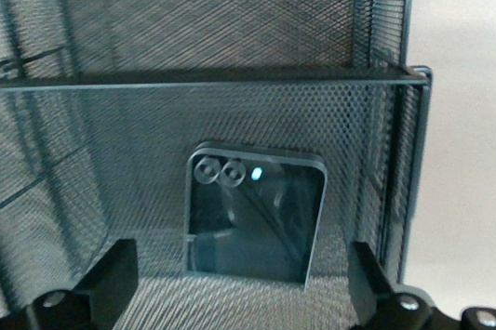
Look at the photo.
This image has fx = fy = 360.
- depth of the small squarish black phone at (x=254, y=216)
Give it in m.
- About 0.193 meters.
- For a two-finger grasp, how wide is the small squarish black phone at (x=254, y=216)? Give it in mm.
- About 72 millimeters.
